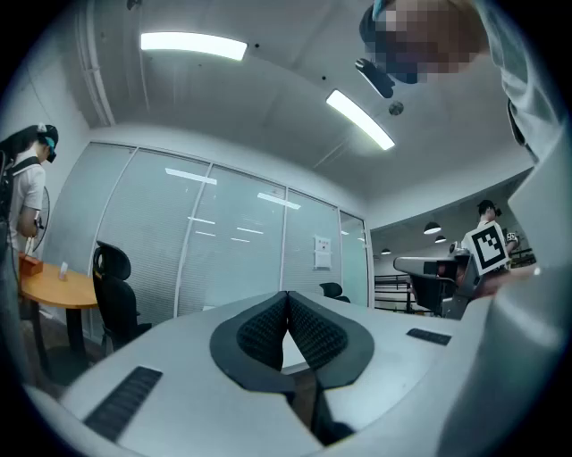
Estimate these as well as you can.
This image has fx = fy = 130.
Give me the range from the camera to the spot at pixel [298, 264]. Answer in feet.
I'd estimate 6.1 feet.
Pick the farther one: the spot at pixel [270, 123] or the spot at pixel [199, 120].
It's the spot at pixel [270, 123].
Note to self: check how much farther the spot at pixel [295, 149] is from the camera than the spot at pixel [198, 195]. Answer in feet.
Depth difference is 3.5 feet.
